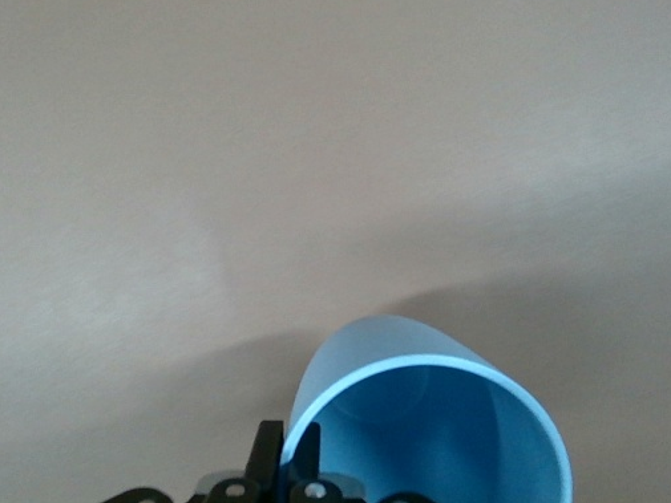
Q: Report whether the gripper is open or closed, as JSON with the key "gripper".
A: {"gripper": "closed"}
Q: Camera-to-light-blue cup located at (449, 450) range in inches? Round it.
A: 8 in.
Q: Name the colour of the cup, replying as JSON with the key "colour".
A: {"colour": "light blue"}
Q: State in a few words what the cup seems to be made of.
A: Smooth plastic, it seems
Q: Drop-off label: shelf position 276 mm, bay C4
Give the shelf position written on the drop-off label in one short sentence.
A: The shelf position is 276 mm.
